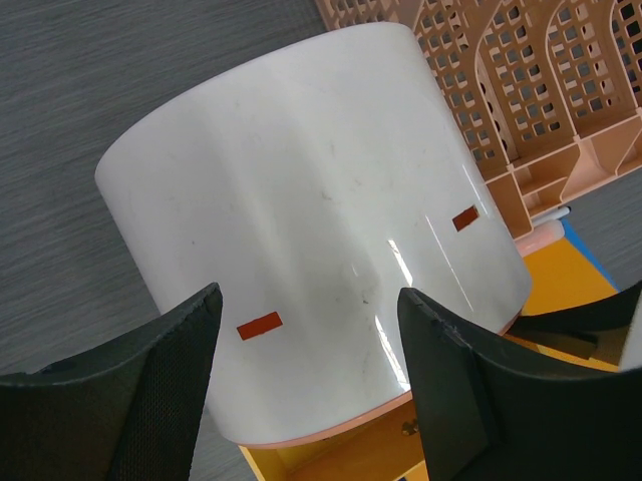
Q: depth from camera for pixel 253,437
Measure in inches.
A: Maybe 7.4 inches.
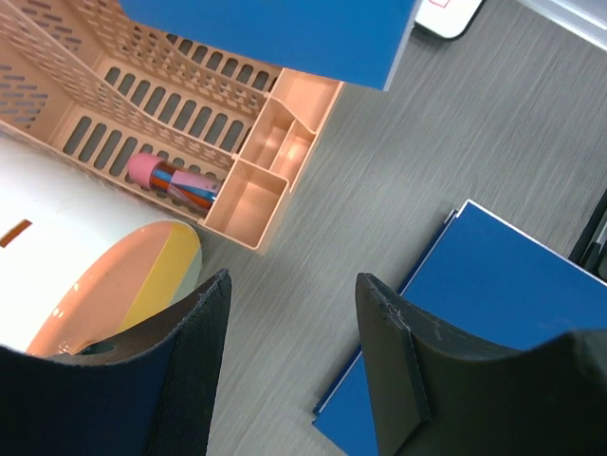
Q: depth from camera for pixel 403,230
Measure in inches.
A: Maybe 19.1 inches.
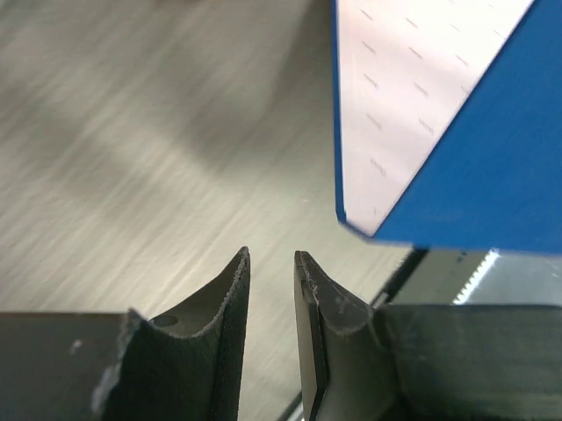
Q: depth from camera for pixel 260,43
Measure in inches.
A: Maybe 13.1 inches.
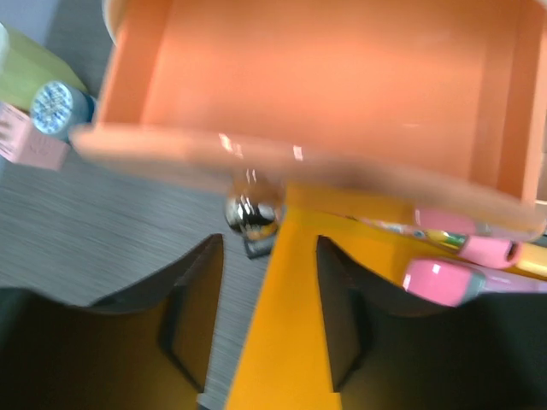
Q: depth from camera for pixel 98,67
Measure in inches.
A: Maybe 17.8 inches.
